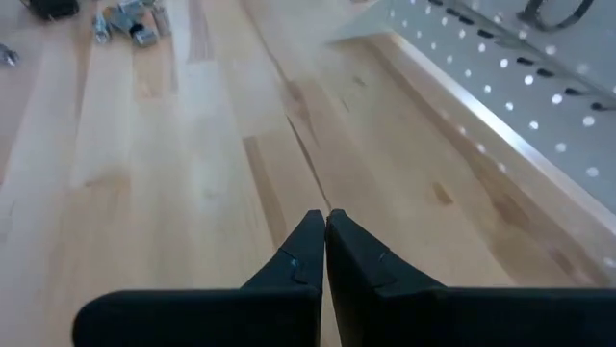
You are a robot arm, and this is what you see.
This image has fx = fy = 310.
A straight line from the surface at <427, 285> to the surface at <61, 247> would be 22.7 centimeters long.
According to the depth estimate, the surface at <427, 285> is 6.1 centimeters from the camera.
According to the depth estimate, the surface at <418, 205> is 22.3 centimeters from the camera.
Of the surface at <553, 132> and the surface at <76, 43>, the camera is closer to the surface at <553, 132>.
